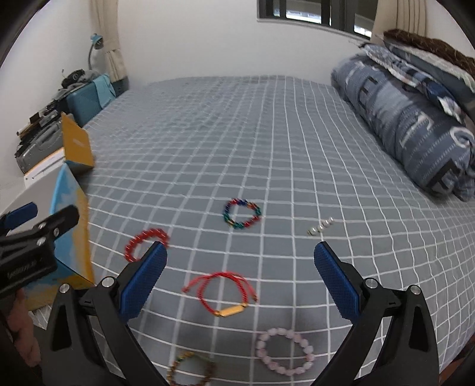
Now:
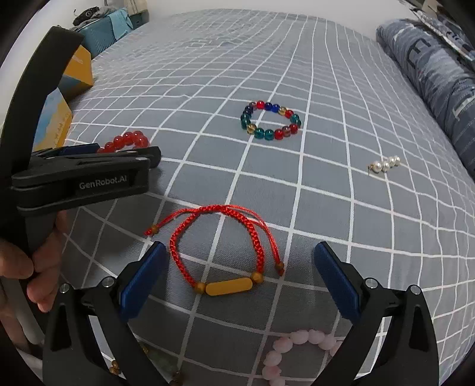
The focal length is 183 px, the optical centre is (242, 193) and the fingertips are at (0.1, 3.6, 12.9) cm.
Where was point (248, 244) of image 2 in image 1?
[237, 289]
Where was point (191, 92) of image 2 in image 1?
[185, 191]
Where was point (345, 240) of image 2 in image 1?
[291, 280]
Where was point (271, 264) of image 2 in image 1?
[250, 297]
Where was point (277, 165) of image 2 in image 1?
[248, 245]
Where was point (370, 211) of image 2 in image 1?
[307, 261]
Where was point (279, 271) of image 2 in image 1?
[255, 300]
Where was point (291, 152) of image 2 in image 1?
[256, 235]
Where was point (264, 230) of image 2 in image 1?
[245, 282]
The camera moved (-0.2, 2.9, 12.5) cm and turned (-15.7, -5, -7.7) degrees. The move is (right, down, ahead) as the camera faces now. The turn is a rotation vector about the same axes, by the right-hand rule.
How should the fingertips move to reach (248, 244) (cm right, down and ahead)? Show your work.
In image 1: (237, 289)
Lens distortion: too large to triangulate
Depth ≈ 12.0 cm
Right of the camera = (x - centre x) * depth / focal length = (248 - 242) * 12.0 / 183 = 0.4 cm
Down from the camera = (y - centre y) * depth / focal length = (244 - 193) * 12.0 / 183 = 3.3 cm
From the fingertips = (right, down, depth) - fingertips = (0.4, 3.3, 12.0) - (0.1, 3.6, 12.9) = (0.3, -0.3, -0.9) cm
Between the fingers? yes
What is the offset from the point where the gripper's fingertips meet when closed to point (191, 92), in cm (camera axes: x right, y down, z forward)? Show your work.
In image 1: (185, 191)
Lens distortion: too large to triangulate
Depth ≈ 21.9 cm
Right of the camera ≈ -7.1 cm
Down from the camera ≈ -13.9 cm
From the fingertips = (right, down, depth) - fingertips = (-7.1, -13.9, 21.9) - (0.1, 3.6, 12.9) = (-7.2, -17.5, 9.0) cm
Between the fingers? no
